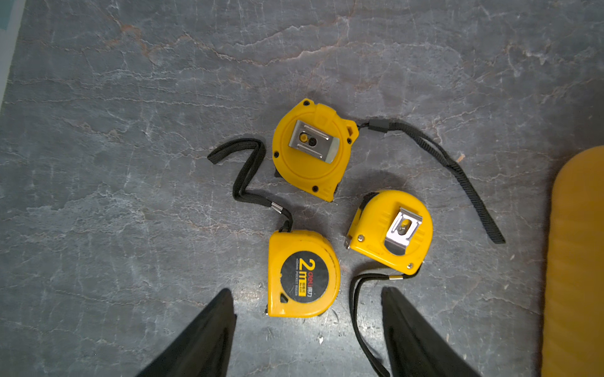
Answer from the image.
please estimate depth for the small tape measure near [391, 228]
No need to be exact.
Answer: 16 centimetres.
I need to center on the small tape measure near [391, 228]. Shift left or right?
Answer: Right.
